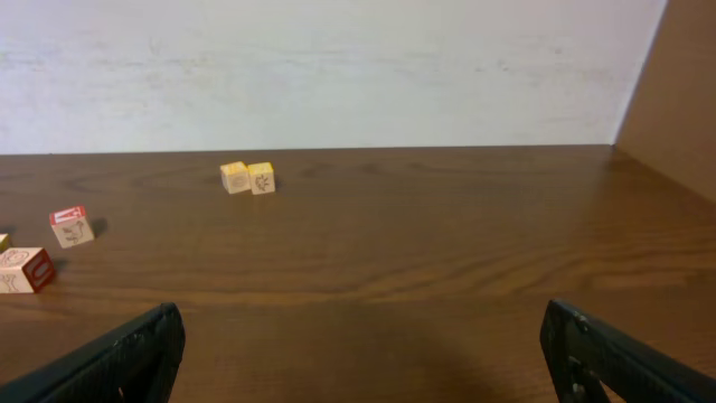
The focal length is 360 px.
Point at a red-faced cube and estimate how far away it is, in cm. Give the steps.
Location: (26, 263)
Edges: (27, 249), (27, 292)
Apparent size = 292 - 249 = 43 px
Real size ≈ 3.8 cm
Distance = focal length · real size / apparent size = 360 · 3.8 / 43 = 31.8 cm
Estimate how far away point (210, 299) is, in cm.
32.2
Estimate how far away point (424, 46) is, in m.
0.541
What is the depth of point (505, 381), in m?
0.261
